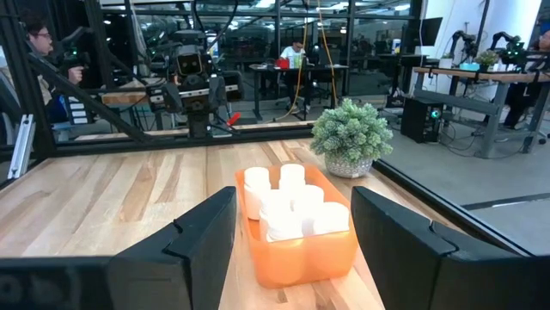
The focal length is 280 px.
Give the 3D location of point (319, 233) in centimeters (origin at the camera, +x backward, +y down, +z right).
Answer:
(-31.1, 8.8, 5.2)

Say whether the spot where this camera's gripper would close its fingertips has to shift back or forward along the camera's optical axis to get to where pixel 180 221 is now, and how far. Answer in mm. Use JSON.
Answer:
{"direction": "back", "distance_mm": 34}

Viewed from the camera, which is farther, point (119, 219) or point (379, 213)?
point (119, 219)

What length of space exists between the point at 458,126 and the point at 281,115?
2367 millimetres

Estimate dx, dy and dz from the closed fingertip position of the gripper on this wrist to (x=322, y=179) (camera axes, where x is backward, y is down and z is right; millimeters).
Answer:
(-312, 19, 65)

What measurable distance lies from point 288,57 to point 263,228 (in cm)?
381.0

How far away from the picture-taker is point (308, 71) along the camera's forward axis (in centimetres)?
393.9

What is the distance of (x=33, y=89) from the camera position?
616 mm

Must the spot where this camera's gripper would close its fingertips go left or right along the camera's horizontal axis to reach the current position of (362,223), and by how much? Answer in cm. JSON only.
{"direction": "right", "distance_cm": 2.1}

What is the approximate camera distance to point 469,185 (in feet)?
8.09

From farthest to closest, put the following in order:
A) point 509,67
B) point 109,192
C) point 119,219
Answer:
point 509,67, point 109,192, point 119,219

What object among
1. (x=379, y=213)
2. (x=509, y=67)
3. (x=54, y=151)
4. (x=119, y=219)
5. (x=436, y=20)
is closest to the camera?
(x=379, y=213)

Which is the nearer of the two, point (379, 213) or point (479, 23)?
point (379, 213)

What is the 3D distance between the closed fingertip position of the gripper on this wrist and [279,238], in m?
0.20

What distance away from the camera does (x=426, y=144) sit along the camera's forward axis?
3474 mm

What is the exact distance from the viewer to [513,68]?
286.3 centimetres

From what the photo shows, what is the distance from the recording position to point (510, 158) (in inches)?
119.79

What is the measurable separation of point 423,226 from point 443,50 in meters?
4.47

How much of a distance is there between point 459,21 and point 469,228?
15.863ft

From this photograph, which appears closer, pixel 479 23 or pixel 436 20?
pixel 436 20

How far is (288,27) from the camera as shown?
3987mm

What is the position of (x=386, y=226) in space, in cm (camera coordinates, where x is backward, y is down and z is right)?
(-8.1, 2.1, 3.3)

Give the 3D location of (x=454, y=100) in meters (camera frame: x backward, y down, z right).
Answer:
(-3.272, -0.638, 2.149)

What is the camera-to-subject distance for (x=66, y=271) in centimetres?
3.3

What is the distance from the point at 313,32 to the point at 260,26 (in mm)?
774

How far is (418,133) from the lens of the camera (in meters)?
3.44

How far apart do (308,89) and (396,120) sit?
1.33 m
